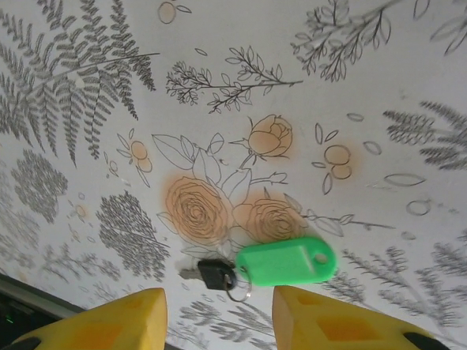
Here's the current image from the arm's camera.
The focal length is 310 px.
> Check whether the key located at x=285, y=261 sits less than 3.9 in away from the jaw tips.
Yes.
